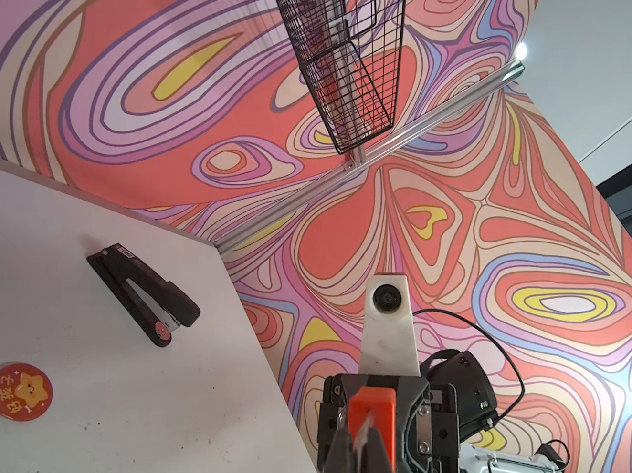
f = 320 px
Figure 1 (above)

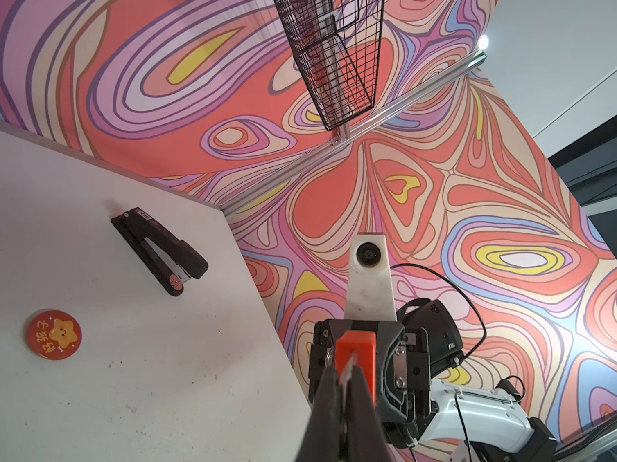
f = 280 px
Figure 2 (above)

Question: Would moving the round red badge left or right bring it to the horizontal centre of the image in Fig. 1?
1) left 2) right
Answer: 2) right

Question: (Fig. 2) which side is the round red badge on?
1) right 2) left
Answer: 2) left

